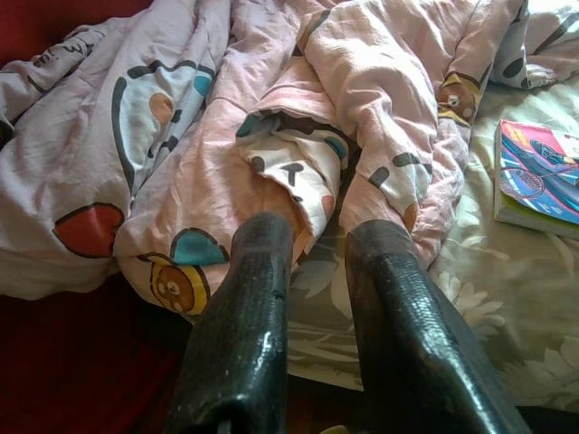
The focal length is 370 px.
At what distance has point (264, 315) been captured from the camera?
61mm

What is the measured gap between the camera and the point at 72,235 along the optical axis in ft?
1.06

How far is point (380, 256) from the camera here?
74 mm

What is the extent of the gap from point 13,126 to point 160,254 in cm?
18.6

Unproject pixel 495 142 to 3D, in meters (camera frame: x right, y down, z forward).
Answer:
(0.218, -0.082, 0.394)

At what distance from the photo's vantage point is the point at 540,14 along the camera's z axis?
0.44 m

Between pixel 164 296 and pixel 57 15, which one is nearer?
pixel 164 296

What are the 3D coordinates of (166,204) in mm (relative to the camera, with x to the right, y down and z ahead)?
(-115, -12, 332)

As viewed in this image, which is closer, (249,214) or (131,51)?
(249,214)

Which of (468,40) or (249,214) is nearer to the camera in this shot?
(249,214)

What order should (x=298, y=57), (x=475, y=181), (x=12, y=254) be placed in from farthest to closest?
(x=298, y=57), (x=475, y=181), (x=12, y=254)

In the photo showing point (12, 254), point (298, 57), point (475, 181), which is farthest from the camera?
point (298, 57)

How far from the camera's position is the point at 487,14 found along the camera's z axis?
38.5cm

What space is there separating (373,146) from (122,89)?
0.25 meters

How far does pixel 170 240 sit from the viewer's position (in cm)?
32.0

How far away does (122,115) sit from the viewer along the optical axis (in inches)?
13.73

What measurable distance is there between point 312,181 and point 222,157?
0.09 meters

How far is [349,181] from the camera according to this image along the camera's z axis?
1.128ft

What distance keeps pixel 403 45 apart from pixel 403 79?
3.08 inches

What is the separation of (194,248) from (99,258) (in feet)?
0.37

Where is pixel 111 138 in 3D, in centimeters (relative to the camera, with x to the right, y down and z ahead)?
(-16.8, -7.4, 33.6)

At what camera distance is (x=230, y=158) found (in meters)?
0.34

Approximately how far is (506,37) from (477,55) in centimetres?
5.2
